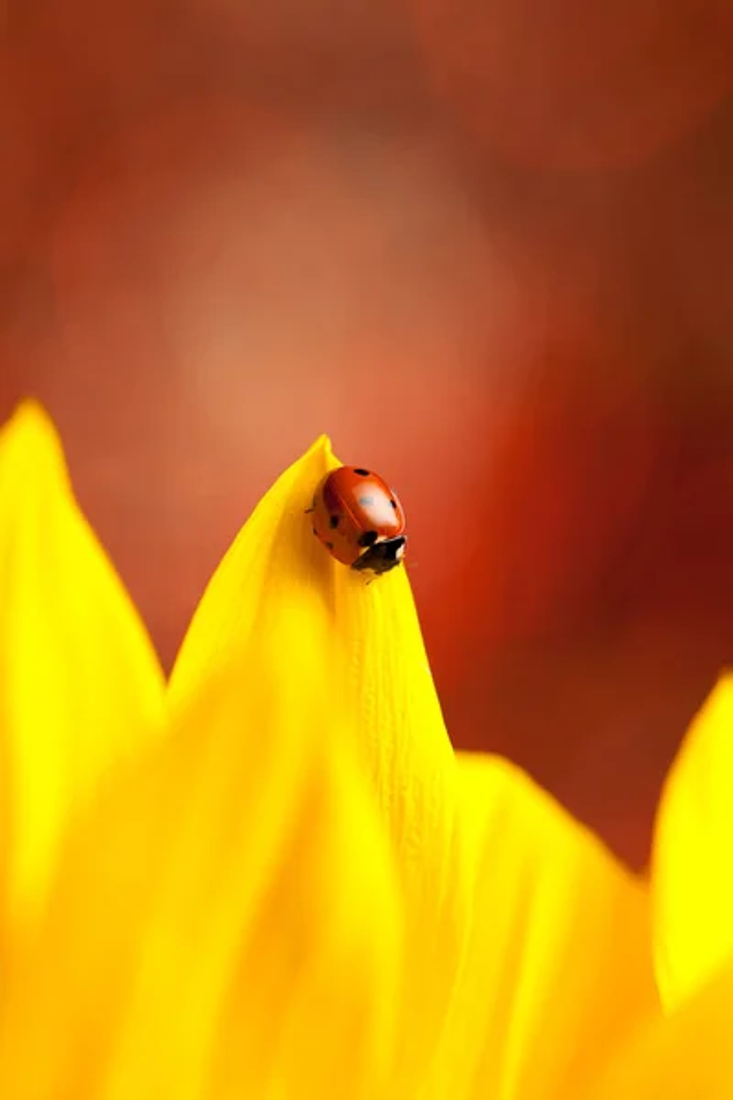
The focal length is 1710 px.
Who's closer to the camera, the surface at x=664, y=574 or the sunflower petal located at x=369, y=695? the sunflower petal located at x=369, y=695
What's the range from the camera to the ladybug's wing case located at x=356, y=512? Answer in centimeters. 9.2 cm
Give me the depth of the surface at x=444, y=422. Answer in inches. 4.2 in
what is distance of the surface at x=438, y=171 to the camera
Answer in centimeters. 10.4 cm
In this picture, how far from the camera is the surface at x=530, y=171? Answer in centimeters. 10.7 cm
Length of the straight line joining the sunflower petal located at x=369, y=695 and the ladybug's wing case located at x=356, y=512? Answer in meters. 0.010 m
